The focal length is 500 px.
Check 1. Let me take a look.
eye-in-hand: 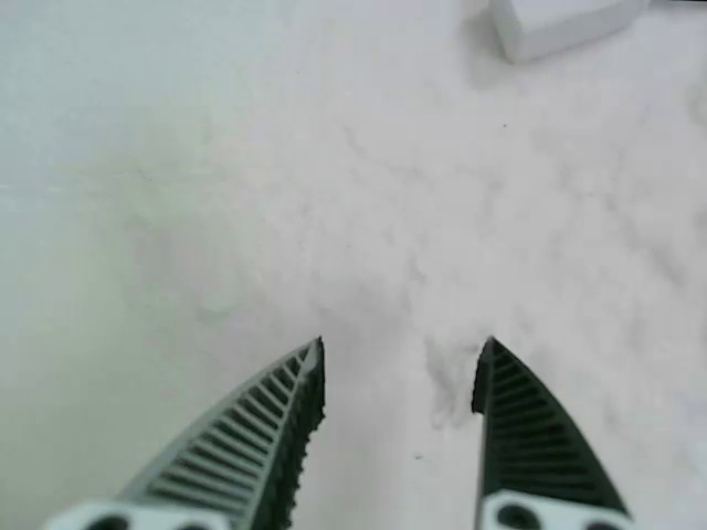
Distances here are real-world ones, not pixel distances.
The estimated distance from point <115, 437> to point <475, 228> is 0.153m.
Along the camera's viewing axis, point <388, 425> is 0.170m out.
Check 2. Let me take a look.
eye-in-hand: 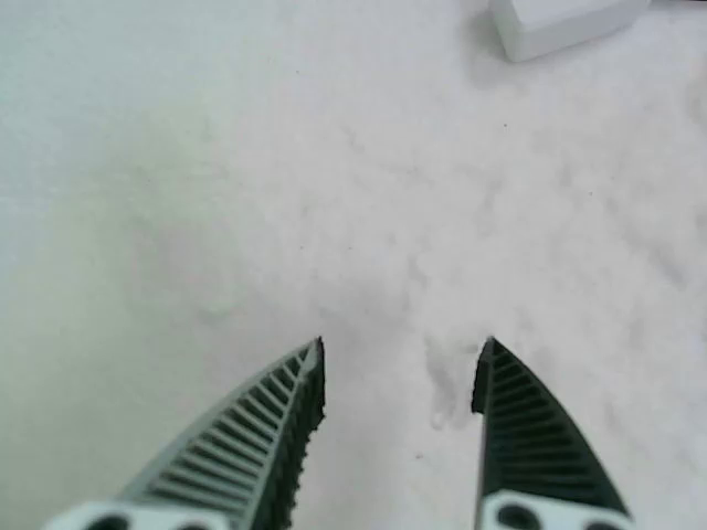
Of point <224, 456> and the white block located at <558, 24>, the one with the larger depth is the white block located at <558, 24>.
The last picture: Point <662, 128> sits 0.170m from the camera.
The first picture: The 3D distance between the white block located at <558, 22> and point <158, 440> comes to 0.201m.
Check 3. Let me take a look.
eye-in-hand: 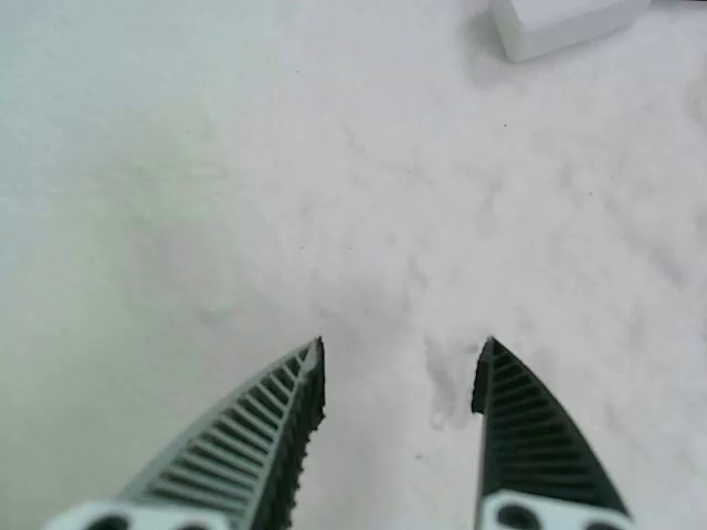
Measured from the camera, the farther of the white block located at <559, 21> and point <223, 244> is point <223, 244>.
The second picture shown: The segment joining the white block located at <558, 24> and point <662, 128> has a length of 0.050m.
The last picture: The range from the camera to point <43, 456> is 0.191m.
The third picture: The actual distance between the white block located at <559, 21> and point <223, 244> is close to 0.141m.
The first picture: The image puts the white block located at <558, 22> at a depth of 0.165m.
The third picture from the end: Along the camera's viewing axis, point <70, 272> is 0.204m out.
